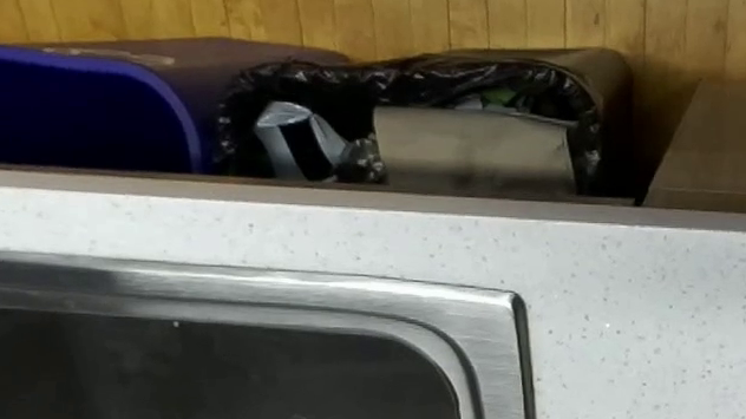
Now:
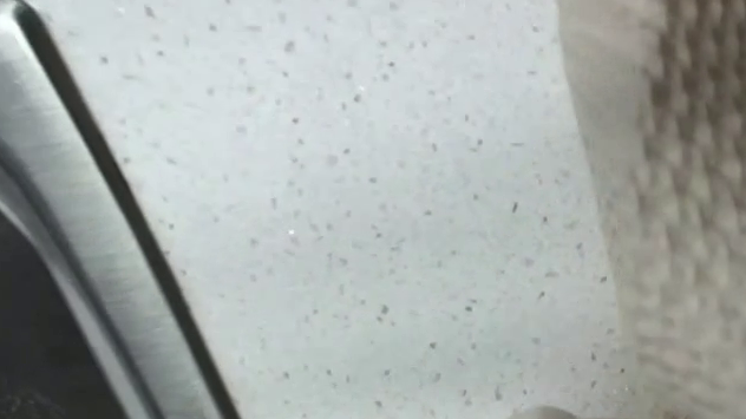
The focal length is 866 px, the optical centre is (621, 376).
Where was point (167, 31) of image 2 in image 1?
[590, 331]
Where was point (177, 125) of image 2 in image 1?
[572, 373]
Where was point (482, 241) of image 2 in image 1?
out of view
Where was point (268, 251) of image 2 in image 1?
out of view
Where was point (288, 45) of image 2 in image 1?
[654, 355]
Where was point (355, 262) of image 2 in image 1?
out of view
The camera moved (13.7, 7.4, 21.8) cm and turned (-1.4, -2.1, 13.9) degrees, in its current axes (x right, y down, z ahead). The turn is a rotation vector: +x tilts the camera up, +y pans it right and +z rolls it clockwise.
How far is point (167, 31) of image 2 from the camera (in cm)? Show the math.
In image 1: (590, 331)
Lens distortion: small
Corrected for the turn = (590, 331) rotated by (1.4, 2.1, -13.9) degrees = (609, 315)
Parallax in x = 609 - 167 = 442 px
Pixels from centre = 609 - 621 = -12 px
Depth = (focal length × move right - pixels from centre × move ahead) / parallax = (866 × 13.7 - (-12) × 21.8) / 442 = (11864.2 - (-261.6)) / 442 = 12125.8 / 442 = 27.4 cm
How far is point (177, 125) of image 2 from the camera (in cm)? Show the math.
In image 1: (572, 373)
Lens distortion: small
Corrected for the turn = (572, 373) rotated by (1.4, 2.1, -13.9) degrees = (602, 360)
Parallax in x = 602 - 177 = 425 px
Pixels from centre = 602 - 621 = -19 px
Depth = (focal length × move right - pixels from centre × move ahead) / parallax = (866 × 13.7 - (-19) × 21.8) / 425 = (11864.2 - (-414.2)) / 425 = 12278.4 / 425 = 28.9 cm
